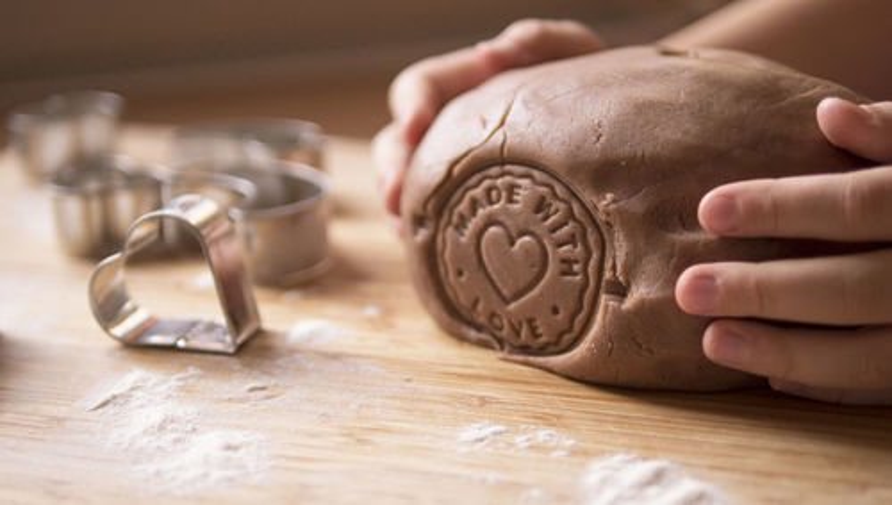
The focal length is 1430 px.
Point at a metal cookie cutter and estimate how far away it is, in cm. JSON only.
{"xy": [222, 272], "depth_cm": 43.3}
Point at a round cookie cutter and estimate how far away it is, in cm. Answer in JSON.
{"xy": [279, 218], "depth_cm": 48.5}
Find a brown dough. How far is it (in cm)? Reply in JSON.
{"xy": [602, 204], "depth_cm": 38.9}
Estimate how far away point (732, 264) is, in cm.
37.6
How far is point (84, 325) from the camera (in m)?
0.46
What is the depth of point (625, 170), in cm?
38.8
